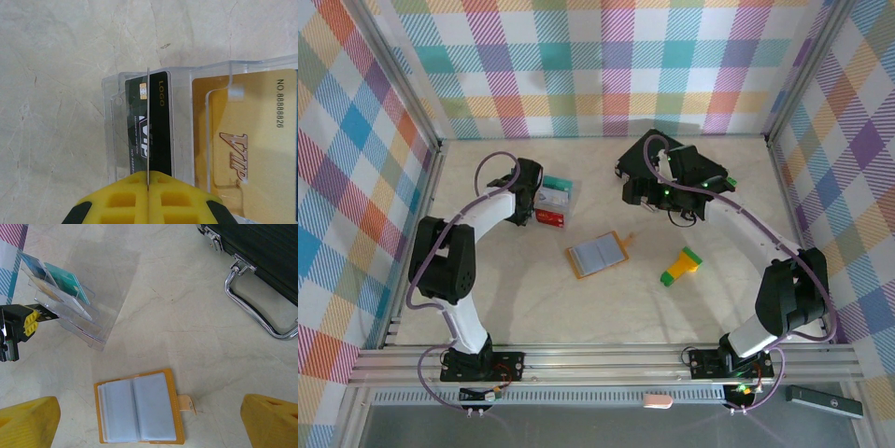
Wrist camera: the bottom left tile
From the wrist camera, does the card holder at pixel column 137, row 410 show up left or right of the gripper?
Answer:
left
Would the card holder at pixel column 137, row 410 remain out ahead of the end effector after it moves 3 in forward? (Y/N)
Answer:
Y
